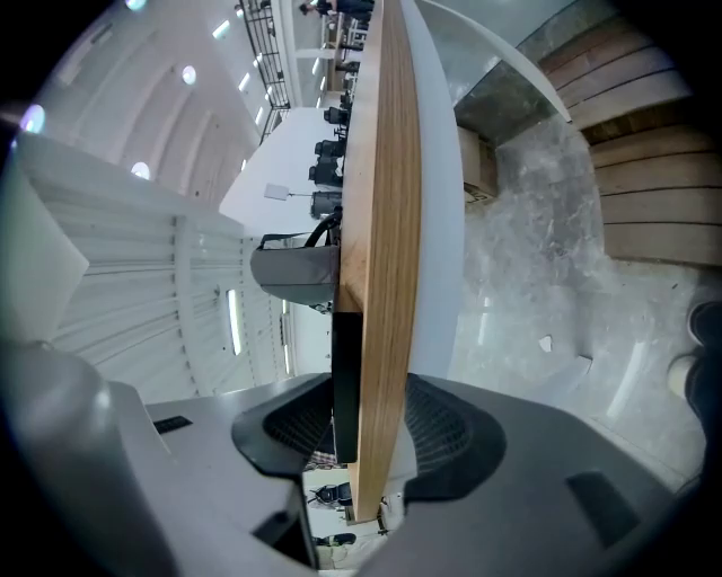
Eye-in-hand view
Query: Which of these is closer to the viewer: the spot at (296, 205) or the spot at (284, 289)?
Result: The spot at (284, 289)
Query: Next: the spot at (263, 363) or the spot at (285, 162), which is closer to the camera?
Result: The spot at (285, 162)
Query: What is the distance between the spot at (263, 363) and the spot at (305, 206), measured point to point, in m?
Result: 4.19m
Query: What's the camera's distance to the spot at (221, 311), in m?
Result: 2.53m
Query: Which has the larger distance to the camera, the spot at (519, 246) or the spot at (305, 206)?
Result: The spot at (305, 206)
